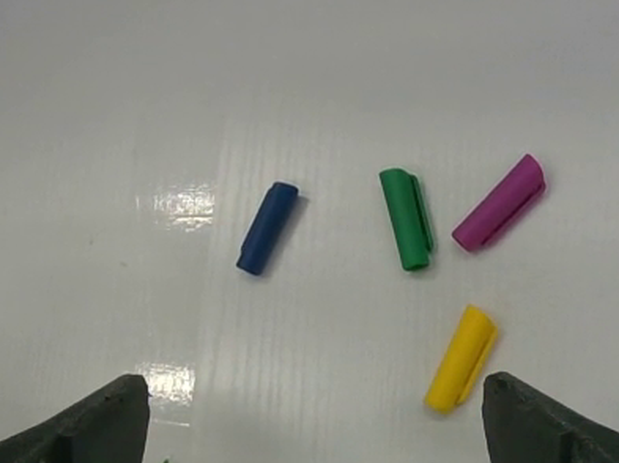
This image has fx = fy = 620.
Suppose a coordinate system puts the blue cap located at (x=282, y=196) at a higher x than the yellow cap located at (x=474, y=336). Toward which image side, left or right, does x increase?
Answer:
left
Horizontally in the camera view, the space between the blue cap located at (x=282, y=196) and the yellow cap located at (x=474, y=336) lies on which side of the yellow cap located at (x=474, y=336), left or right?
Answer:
left
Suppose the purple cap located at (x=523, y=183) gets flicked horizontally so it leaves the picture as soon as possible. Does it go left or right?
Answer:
right
